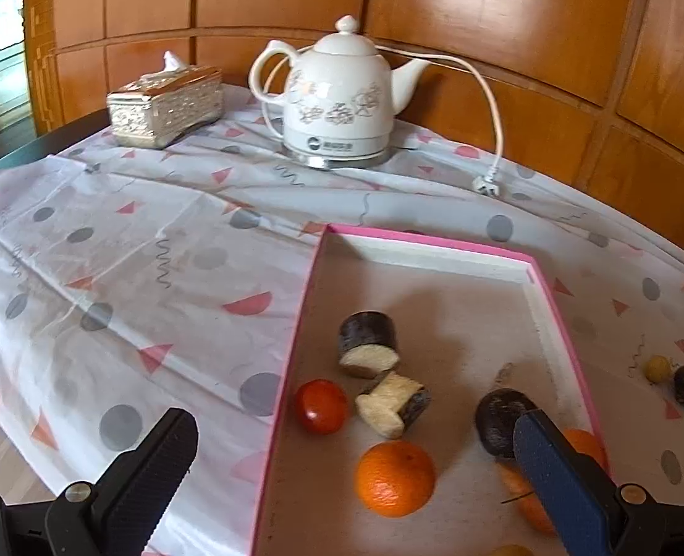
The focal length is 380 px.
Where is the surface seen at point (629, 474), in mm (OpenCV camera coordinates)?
(199, 133, 180)

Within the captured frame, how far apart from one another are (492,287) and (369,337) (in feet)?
0.495

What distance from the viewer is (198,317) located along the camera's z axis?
258mm

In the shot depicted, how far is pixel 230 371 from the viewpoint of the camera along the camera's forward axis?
22.5 cm

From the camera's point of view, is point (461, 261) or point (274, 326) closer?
point (274, 326)

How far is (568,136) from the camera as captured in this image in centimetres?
44.4

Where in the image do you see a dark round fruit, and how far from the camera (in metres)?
(499,419), 0.186 metres

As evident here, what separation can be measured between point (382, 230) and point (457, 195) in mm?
131

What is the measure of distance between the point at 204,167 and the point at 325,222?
0.190 meters

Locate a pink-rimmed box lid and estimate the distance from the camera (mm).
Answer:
[492,322], 277 mm

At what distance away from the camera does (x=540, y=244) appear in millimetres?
371

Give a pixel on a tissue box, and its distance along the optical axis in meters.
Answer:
(165, 107), 0.476 meters

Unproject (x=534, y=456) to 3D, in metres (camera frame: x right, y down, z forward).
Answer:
(0.053, 0.049, 0.087)

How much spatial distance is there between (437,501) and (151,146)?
0.559 metres

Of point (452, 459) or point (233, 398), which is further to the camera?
point (233, 398)

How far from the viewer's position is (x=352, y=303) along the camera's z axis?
0.278 meters

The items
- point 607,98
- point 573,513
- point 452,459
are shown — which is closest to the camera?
point 573,513

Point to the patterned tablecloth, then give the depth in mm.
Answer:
(142,252), 311 mm

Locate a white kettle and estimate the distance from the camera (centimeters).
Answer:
(340,98), 41.2 centimeters

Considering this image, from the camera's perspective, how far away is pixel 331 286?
28.9cm

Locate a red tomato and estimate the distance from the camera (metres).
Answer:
[321,407], 0.188 metres

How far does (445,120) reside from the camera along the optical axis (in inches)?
20.47

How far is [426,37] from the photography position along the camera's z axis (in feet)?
1.513
